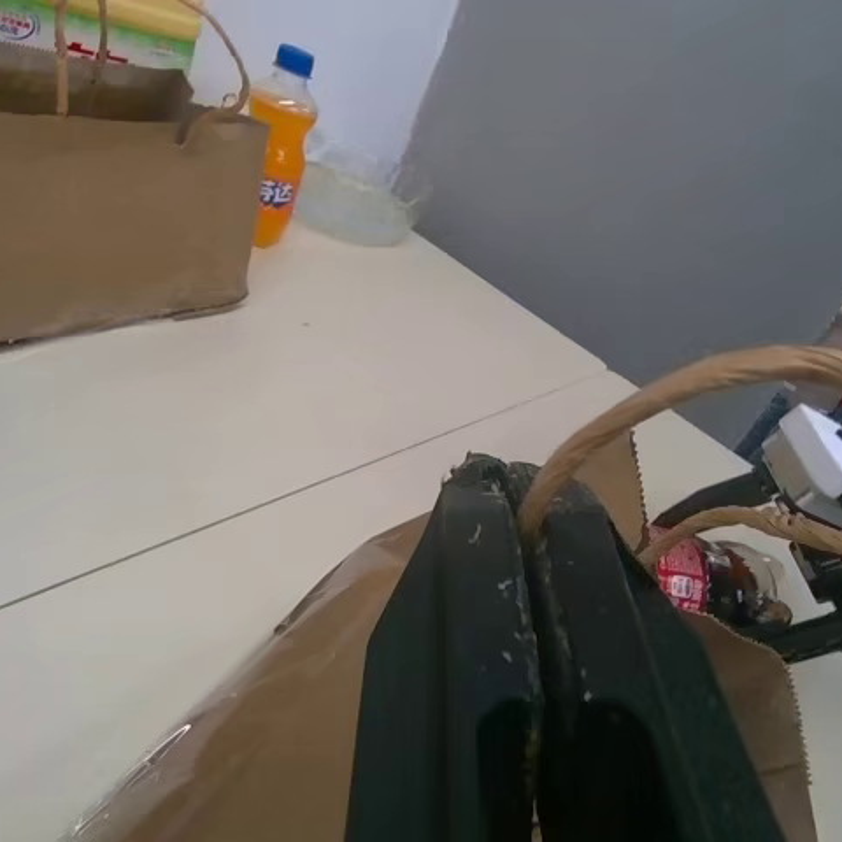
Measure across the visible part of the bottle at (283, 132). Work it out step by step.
Actual span ~ 13.6 cm
Edge pixels: (280, 44), (287, 223)
Span in pixels = sqrt((287 - 280)**2 + (223 - 44)**2) = 179 px
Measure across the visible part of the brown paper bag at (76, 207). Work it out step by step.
Actual span ~ 14.8 cm
Edge pixels: (76, 58), (76, 330)
Span in pixels = 330 - 58 = 272 px
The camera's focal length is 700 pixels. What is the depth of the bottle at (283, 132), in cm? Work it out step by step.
Distance from the camera = focal length * actual span / span in pixels = 700 * 13.6 / 179 = 53.2 cm
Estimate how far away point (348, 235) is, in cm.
68.9
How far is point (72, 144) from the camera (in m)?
0.330
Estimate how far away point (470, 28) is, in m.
0.785
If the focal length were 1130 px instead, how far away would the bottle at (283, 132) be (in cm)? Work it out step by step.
Distance from the camera = focal length * actual span / span in pixels = 1130 * 13.6 / 179 = 85.9 cm
